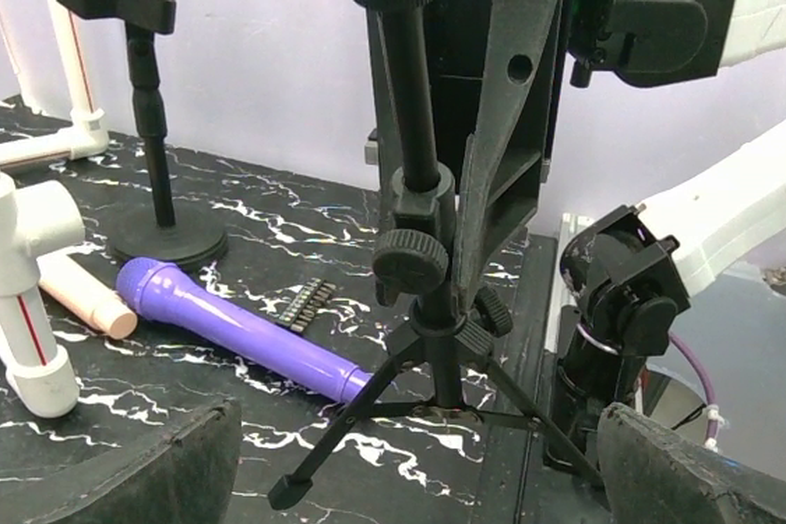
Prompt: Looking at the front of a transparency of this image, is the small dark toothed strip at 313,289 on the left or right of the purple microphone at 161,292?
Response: Right.

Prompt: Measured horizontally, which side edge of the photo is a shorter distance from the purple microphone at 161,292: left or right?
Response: Left.

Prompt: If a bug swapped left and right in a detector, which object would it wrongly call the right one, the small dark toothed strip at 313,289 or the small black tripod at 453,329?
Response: The small dark toothed strip.

